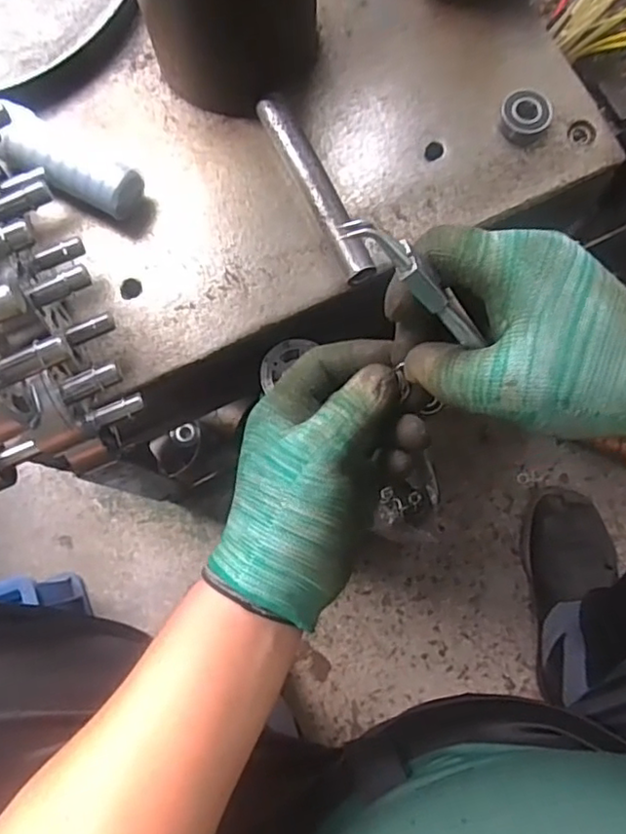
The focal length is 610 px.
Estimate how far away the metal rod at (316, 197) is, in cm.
40.2
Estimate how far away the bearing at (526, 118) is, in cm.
41.7
